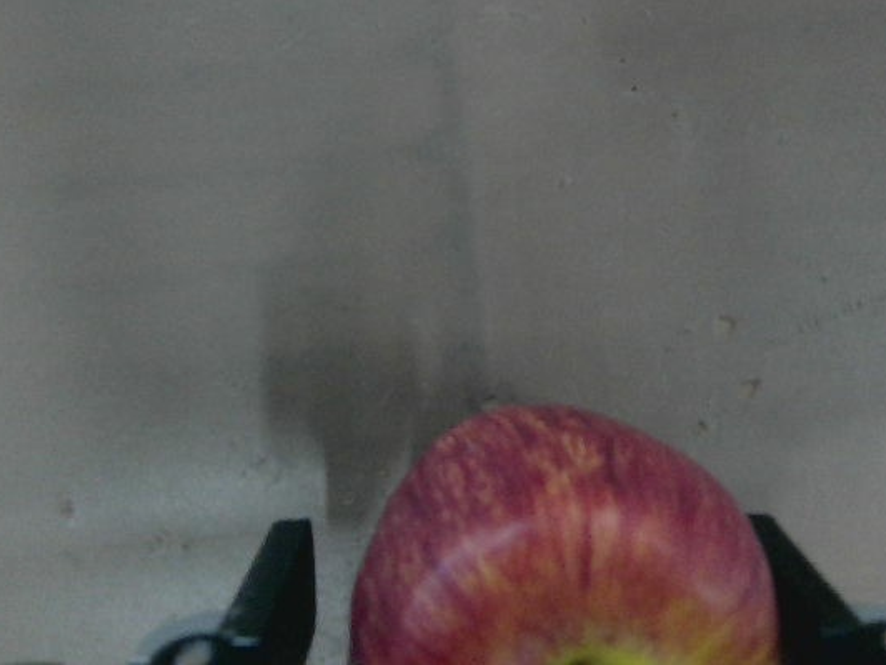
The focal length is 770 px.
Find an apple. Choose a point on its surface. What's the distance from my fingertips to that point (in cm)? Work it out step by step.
Where the fingertips would meet: at (518, 546), depth ≈ 16.0 cm
Apple: at (548, 539), depth ≈ 10.5 cm
Forward = object depth - fingertip depth = 10.5 - 16.0 = -5.5 cm
Right of the fingertips ≈ 0.0 cm
Down from the fingertips ≈ -2.1 cm
Straight-line distance = sqrt(forward^2 + right^2 + down^2) = sqrt((-5.5)^2 + 0.0^2 + (-2.1)^2) = 5.9 cm
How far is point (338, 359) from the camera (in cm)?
15.4
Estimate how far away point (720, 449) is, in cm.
15.8
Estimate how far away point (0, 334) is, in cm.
15.3
